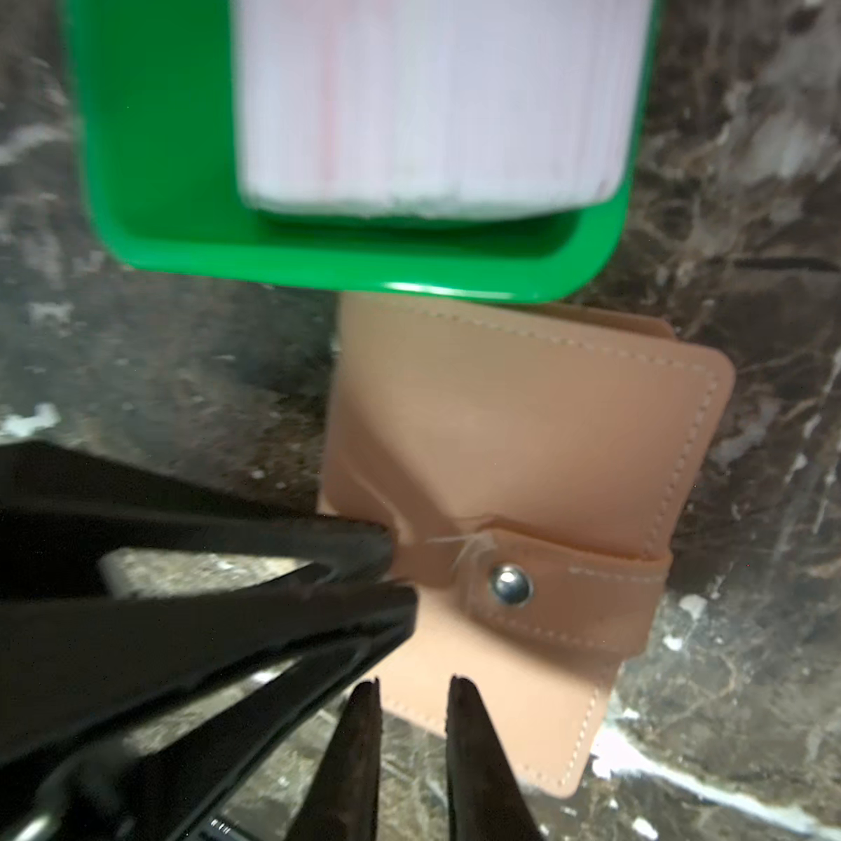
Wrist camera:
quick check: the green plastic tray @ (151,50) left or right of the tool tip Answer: left
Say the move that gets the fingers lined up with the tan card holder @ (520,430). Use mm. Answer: right 23 / up 44
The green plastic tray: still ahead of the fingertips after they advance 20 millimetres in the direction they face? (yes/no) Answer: Yes
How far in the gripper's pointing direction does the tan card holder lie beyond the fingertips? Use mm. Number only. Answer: 26
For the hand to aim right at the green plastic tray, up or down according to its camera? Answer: up
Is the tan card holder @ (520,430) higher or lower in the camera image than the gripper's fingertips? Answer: Higher
